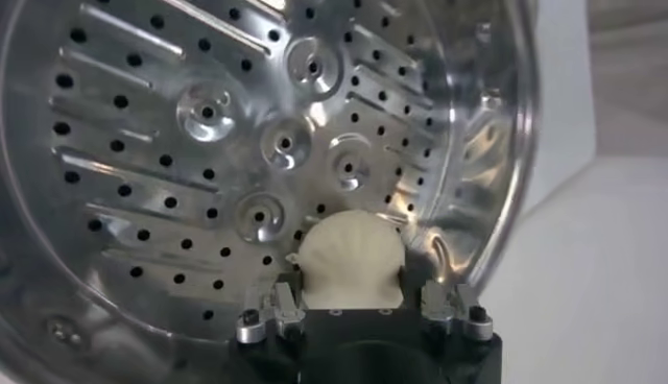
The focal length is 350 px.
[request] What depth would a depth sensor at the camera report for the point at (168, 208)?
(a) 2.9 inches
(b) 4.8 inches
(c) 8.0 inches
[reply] c
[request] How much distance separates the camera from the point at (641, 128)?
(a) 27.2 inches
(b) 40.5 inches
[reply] a
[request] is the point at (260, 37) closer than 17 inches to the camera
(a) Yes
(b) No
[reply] a
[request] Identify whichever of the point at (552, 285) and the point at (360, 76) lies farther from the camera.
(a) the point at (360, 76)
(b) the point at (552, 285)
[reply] b
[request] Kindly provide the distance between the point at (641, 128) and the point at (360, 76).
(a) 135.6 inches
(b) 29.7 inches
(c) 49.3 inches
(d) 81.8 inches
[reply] b
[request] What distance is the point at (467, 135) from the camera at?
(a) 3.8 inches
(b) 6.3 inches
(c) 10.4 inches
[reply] c
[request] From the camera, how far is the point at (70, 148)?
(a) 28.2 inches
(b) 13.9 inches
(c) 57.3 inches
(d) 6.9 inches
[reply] d
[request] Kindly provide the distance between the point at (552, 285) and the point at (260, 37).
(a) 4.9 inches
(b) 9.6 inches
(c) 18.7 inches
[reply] c
